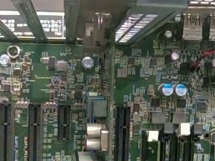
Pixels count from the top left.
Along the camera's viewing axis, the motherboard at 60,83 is 0.234 m out.
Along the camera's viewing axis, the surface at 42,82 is 0.232 m out.
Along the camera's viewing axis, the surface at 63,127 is 0.231 m out.
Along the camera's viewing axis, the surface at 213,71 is 0.244 m out.
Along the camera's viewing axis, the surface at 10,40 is 0.228 m out.
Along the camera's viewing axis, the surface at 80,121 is 0.234 m out.
